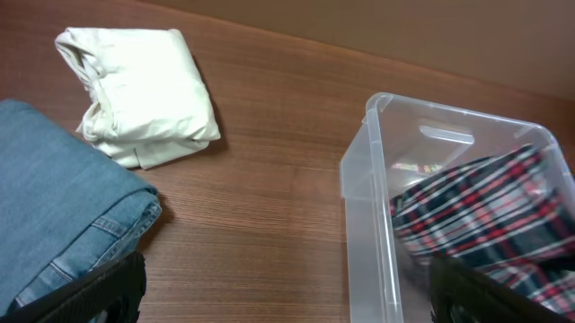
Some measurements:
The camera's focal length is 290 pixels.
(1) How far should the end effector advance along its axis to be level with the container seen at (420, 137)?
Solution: 30.4 cm.
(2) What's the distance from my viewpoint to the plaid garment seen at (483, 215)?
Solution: Maybe 28.7 cm.
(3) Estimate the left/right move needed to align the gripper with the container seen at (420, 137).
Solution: 18.1 cm to the right to line up with the container seen at (420, 137).
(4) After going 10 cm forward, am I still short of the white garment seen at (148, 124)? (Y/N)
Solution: Y
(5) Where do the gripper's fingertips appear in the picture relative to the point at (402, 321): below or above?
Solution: In the picture, the gripper's fingertips are above the point at (402, 321).
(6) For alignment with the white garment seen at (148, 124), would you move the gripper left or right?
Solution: From what I can see, left.
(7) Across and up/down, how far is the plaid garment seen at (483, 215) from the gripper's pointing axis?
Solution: The in-plane displacement from the gripper axis to the plaid garment seen at (483, 215) amounts to 19.4 cm to the right and 10.2 cm down.
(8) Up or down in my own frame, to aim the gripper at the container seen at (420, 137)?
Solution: For pointing at the container seen at (420, 137), the required vertical shift in the gripper frame is down.
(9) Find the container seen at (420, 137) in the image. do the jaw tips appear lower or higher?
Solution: In the image, the jaw tips appear lower than the container seen at (420, 137).
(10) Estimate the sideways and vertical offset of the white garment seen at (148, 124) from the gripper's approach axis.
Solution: In gripper coordinates, pointing the fingers straight at the white garment seen at (148, 124) calls for a shift of 16.3 cm to the left and 3.7 cm down.
